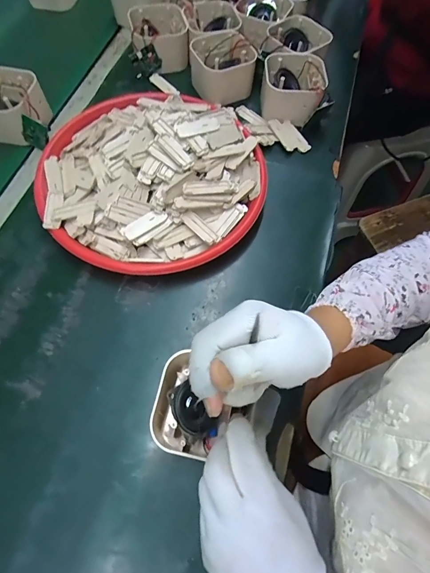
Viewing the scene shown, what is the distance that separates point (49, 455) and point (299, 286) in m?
0.324

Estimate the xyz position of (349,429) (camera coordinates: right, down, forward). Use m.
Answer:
(0.113, 0.120, 0.280)

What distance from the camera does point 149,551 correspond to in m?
0.298

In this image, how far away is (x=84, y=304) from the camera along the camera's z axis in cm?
39.1

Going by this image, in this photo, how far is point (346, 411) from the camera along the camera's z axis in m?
0.417

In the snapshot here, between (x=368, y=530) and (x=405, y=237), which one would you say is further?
(x=405, y=237)

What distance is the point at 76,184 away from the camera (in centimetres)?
42.1

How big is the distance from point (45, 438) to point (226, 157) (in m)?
0.382

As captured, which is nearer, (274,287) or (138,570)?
(138,570)

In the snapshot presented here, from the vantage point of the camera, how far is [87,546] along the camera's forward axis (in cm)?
30.1

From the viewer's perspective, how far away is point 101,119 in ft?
1.573

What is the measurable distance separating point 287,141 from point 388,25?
1.714ft

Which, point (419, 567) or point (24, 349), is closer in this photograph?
point (419, 567)

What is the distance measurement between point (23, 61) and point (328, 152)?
68.1 cm

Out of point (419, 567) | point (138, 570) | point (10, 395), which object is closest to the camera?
point (419, 567)

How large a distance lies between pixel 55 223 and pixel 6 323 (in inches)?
4.98

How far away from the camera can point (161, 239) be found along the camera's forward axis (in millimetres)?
416

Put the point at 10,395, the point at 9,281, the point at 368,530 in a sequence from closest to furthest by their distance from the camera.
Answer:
the point at 368,530 < the point at 10,395 < the point at 9,281

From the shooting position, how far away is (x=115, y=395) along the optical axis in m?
0.351

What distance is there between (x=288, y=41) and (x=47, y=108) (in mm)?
403

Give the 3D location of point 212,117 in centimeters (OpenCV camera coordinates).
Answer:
(-0.3, -22.5, 44.4)

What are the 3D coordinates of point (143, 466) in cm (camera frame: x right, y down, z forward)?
(-7.0, 17.6, 32.7)

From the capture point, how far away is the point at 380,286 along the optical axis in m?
0.310
